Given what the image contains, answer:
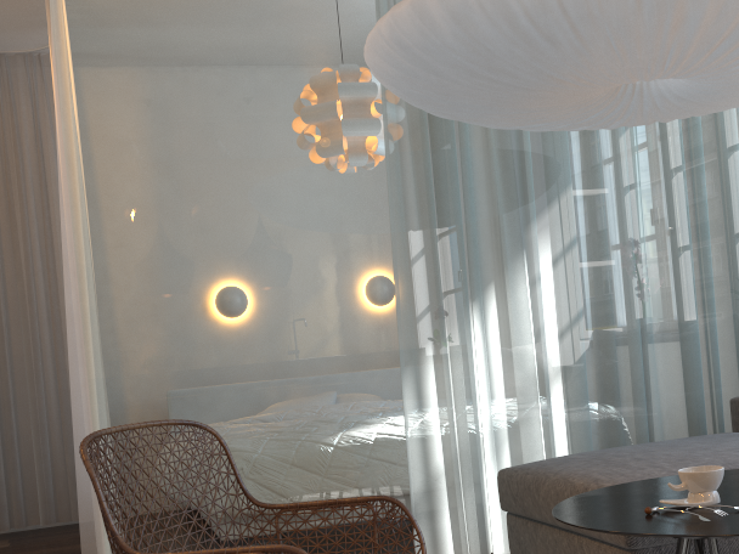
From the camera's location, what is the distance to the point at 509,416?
391cm

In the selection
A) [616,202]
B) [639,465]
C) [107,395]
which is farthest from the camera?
[616,202]

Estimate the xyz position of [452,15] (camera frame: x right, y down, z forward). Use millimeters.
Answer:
(187, -578, 2435)

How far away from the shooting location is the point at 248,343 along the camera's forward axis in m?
3.71

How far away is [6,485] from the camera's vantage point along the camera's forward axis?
632 centimetres

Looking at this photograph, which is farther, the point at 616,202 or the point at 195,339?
the point at 616,202

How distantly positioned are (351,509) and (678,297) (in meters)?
1.82

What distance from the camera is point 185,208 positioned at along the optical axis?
3711 millimetres

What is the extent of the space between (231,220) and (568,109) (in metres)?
1.32

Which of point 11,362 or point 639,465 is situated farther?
point 11,362

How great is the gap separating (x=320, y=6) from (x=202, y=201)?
81 cm

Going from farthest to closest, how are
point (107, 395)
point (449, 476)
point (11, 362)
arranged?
point (11, 362) > point (449, 476) > point (107, 395)

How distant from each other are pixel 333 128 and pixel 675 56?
161 cm

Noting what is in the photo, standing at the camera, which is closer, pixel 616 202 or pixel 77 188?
pixel 77 188

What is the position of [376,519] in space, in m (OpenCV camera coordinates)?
(0.02, 0.66, 2.92)

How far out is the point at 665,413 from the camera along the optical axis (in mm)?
4066

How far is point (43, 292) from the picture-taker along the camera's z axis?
643 centimetres

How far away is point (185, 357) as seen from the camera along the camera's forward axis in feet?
12.0

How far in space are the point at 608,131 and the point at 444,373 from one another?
3.74 feet

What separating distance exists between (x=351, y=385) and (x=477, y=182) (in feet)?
2.89

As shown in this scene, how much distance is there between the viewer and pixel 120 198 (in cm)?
366

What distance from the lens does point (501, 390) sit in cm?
391

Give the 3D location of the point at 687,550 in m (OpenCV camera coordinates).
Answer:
(0.68, 0.58, 2.21)
